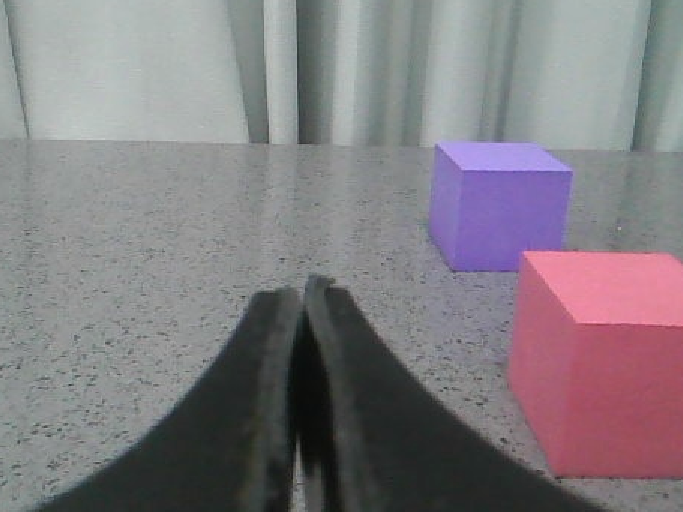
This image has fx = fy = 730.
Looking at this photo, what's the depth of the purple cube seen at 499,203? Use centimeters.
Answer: 40.1 cm
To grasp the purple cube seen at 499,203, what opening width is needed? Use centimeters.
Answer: 8.2 cm
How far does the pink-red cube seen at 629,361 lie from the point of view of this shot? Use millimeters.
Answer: 240 mm
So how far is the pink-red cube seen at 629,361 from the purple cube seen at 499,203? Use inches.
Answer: 6.6 in
